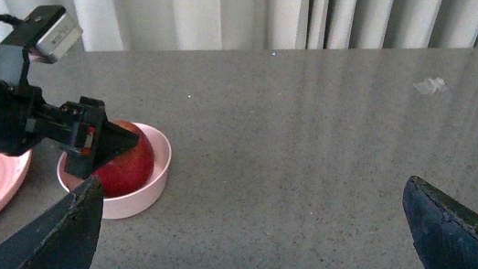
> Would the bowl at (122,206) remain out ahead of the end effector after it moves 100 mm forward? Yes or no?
Yes.
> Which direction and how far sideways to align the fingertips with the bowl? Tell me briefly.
Maybe 105 mm to the left.
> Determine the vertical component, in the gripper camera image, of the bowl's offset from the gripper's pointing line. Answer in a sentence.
Move 190 mm down.
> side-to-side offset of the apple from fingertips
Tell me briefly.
Probably 106 mm to the left.
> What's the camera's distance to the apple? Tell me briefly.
Roughly 358 mm.
